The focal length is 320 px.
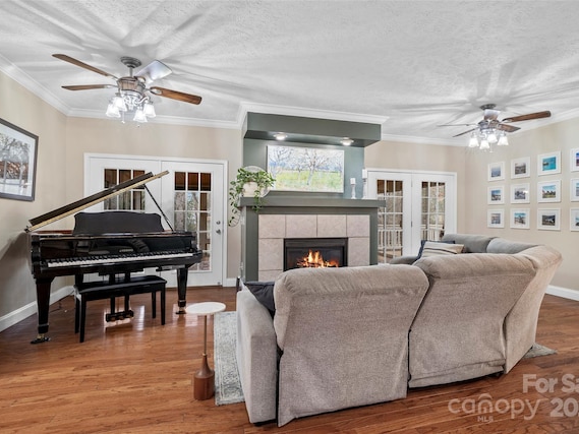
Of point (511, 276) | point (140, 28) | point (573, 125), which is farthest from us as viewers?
point (573, 125)

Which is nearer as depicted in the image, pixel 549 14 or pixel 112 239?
pixel 549 14

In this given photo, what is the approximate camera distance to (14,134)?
11.0ft

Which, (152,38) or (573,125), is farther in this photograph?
(573,125)

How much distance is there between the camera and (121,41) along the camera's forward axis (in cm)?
278

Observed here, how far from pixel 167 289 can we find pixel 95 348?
2.14m

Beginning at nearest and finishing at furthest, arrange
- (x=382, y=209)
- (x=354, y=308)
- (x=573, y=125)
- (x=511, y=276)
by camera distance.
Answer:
(x=354, y=308), (x=511, y=276), (x=573, y=125), (x=382, y=209)

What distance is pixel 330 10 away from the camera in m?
2.30

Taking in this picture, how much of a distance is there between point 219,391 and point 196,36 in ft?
8.93

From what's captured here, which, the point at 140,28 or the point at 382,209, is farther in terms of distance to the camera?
the point at 382,209

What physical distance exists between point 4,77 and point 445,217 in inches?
260

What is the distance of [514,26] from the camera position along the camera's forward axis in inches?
95.2

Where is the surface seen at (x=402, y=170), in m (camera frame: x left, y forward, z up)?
(-2.10, 5.83, 0.87)

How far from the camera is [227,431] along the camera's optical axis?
5.68ft

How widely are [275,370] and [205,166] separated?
3885 mm

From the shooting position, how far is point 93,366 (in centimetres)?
248

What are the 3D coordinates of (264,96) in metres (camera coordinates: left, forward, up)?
(0.31, 3.98, 1.51)

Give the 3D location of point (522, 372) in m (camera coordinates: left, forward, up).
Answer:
(-1.72, 2.28, -1.15)

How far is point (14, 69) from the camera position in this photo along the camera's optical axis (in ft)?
10.8

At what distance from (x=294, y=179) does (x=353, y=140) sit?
1080 millimetres

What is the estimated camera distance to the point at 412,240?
591 centimetres

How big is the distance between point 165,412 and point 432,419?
5.08ft

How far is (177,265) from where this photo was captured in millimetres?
3578
